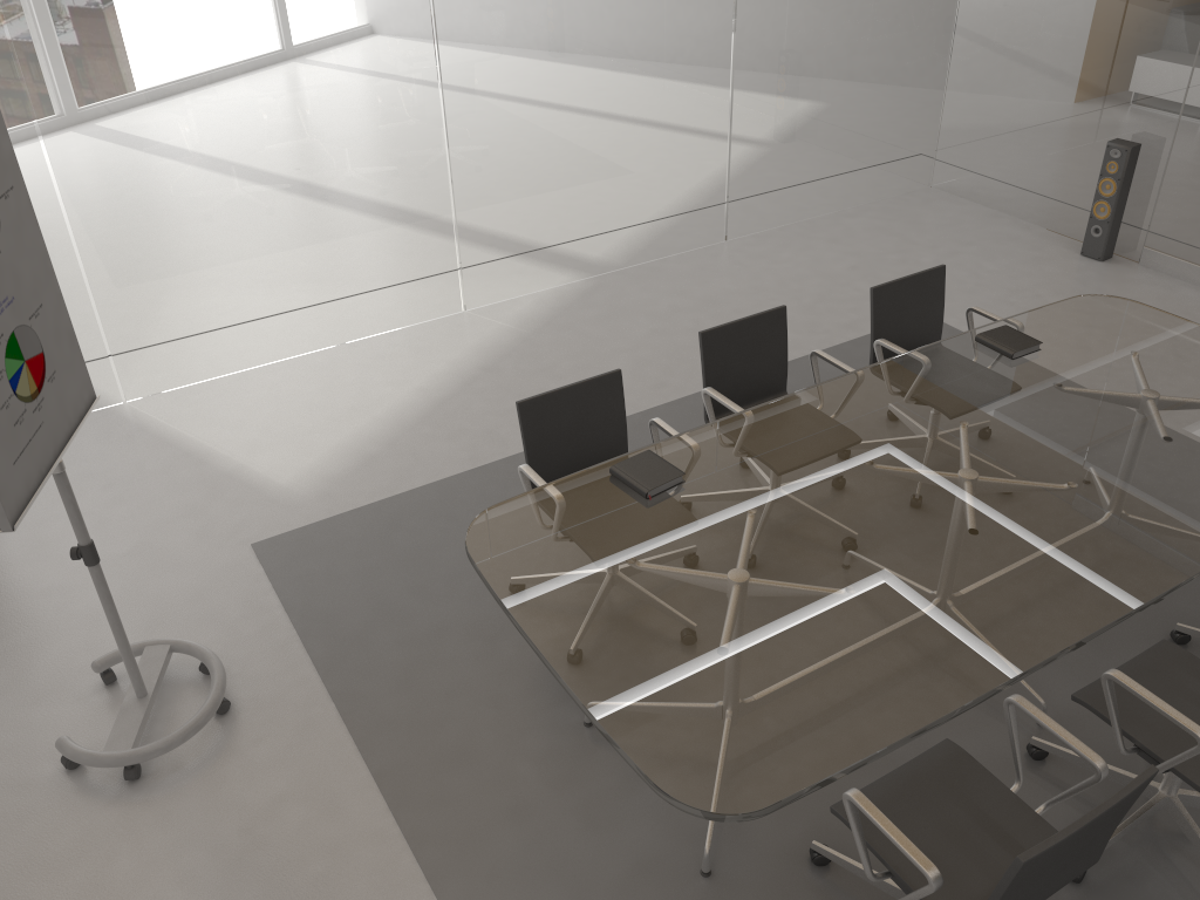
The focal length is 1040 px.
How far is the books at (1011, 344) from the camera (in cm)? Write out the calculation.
Edge pixels: (974, 338), (1040, 343)
Actual span: about 25.4 cm
Apparent span = sqrt((1040 - 974)^2 + (343 - 338)^2) = 66 px
Distance = focal length * actual span / apparent span = 1040 * 25.4 / 66 = 400.2 cm
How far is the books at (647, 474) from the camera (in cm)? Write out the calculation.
Edge pixels: (610, 468), (684, 480)
Actual span: about 23.6 cm
Apparent span = sqrt((684 - 610)^2 + (480 - 468)^2) = 75 px
Distance = focal length * actual span / apparent span = 1040 * 23.6 / 75 = 327.3 cm
